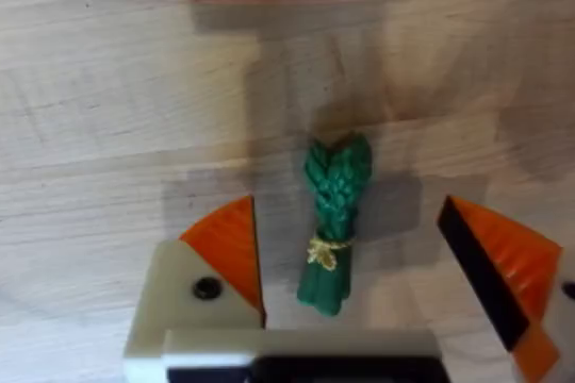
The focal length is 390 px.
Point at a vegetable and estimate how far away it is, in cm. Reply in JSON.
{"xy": [333, 236], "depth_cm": 20.0}
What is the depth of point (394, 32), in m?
0.184
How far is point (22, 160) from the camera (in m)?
0.189
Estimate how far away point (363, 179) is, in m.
0.185
